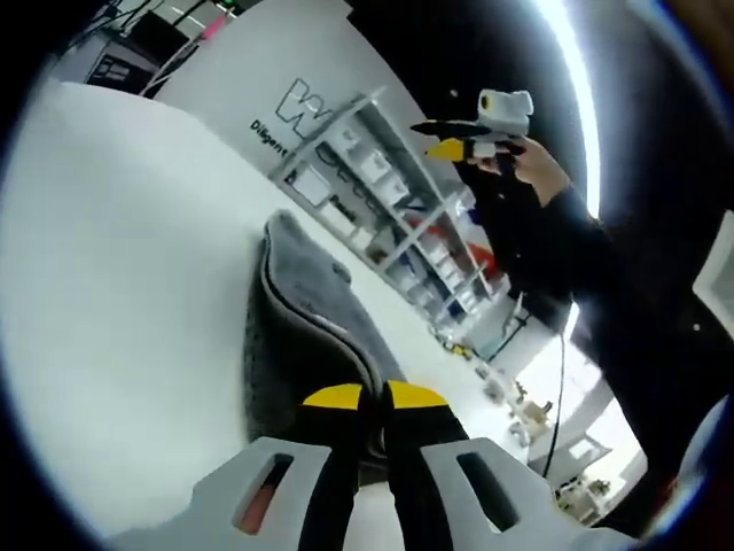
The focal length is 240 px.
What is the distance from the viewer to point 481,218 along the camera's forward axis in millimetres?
4092

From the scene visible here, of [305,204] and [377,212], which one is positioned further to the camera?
[377,212]

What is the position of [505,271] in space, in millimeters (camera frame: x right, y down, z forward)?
(3004, -58, 4853)

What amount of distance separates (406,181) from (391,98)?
3.784ft

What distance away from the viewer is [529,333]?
4956 millimetres

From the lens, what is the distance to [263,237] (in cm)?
32.6

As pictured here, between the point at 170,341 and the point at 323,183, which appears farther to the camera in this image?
the point at 323,183

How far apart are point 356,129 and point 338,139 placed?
0.518 meters

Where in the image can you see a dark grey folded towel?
(301,333)

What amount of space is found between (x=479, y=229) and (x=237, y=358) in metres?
4.759

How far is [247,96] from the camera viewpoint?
1.732 metres

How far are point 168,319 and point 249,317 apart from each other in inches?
2.62

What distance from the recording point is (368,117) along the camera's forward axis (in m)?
2.168

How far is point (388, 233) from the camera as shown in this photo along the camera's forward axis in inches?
132.82

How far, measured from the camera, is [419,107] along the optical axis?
258.7 cm

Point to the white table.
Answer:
(115, 253)

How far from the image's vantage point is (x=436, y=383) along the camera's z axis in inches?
17.16

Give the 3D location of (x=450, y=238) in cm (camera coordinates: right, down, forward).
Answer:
(123.7, -55.9, 363.0)

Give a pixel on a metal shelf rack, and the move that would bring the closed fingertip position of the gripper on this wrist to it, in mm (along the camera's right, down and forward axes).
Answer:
[384,201], offset (142, -778, 2243)

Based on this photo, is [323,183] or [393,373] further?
[323,183]
